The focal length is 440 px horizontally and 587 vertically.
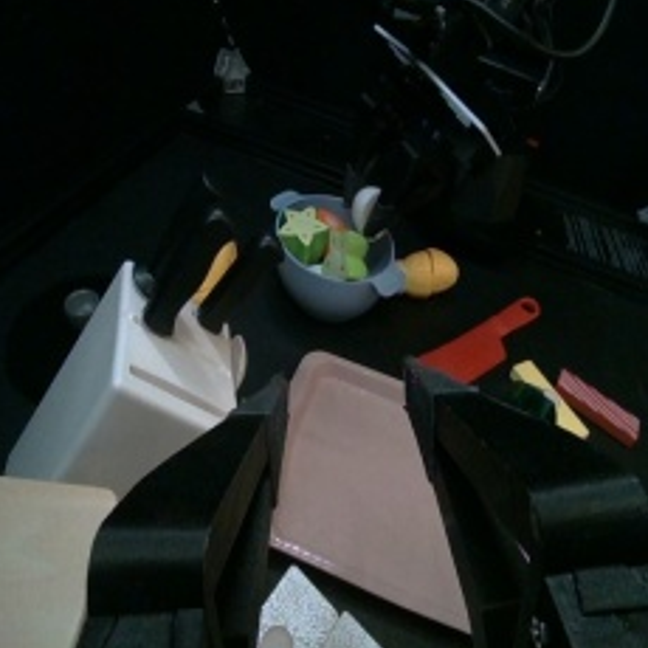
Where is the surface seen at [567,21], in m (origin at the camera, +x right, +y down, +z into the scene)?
(0.416, -0.389, 0.730)

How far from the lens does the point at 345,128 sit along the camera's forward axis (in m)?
0.819

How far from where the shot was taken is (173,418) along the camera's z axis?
20.7 cm

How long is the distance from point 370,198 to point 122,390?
28.0 centimetres

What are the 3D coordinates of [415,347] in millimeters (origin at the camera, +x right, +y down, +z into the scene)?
(102, 20, 488)

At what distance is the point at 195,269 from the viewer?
8.46 inches

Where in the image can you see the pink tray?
(359,477)

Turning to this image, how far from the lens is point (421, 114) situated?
14.60 inches

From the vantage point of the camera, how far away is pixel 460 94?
1.119 ft

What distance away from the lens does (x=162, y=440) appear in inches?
8.34

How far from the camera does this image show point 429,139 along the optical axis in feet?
1.187

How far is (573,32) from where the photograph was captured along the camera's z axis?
736mm

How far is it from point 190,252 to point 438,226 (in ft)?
1.565
